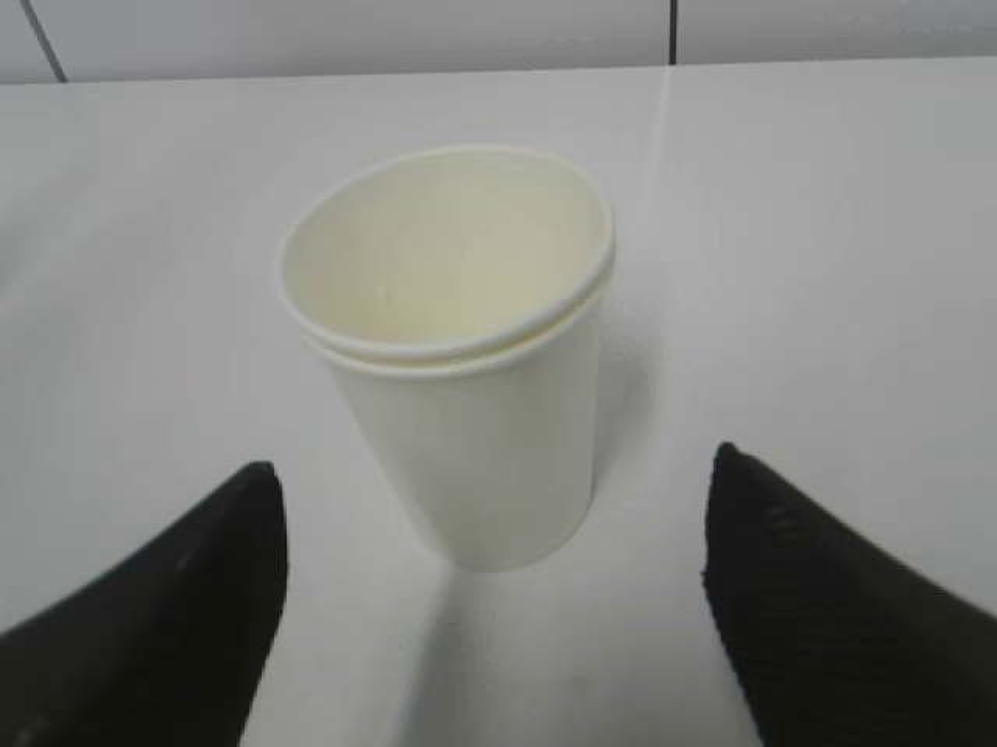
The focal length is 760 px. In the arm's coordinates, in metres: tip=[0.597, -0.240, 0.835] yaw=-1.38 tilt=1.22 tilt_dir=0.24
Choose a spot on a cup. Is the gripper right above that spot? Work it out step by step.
Cup: at (460, 358)
Going straight down, the gripper lands at: (529, 699)
Offset right in the picture ≈ -0.006 m
Offset up in the picture ≈ 0.033 m
Picture right, in the arm's axes = (cos(yaw), sin(yaw)) = (cos(-1.38), sin(-1.38)) = (0.190, -0.982)
Picture up, in the arm's axes = (-sin(yaw), cos(yaw)) = (0.982, 0.190)
Move = offset right × picture right + offset up × picture up = -0.006 × (0.190, -0.982) + 0.033 × (0.982, 0.190) = (0.031, 0.012) m
New position = tip + move = (0.597, -0.240) + (0.031, 0.012) = (0.628, -0.228) m
Distance to move = √(0.031² + 0.012²) = 0.033 m
Lined up (within 0.02 m)? 0.033 ≥ 0.02, so no
